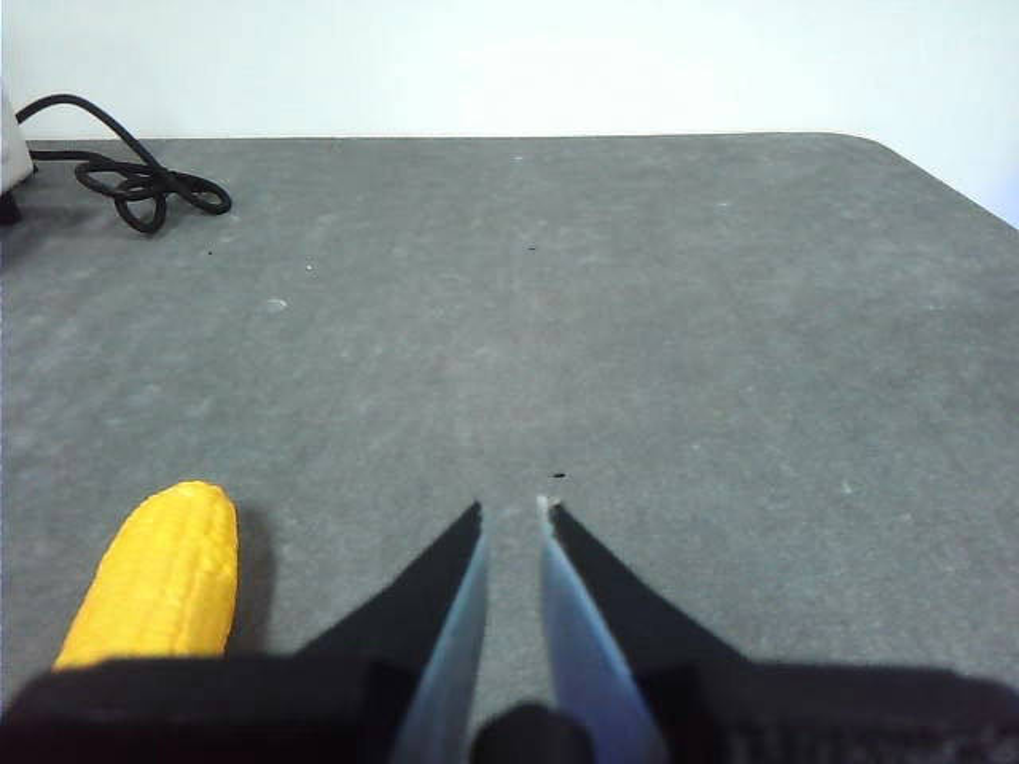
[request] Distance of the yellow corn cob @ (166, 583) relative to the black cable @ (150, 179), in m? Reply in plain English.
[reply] In the real scene, the black cable @ (150, 179) and the yellow corn cob @ (166, 583) are separated by 0.415 m, point to point.
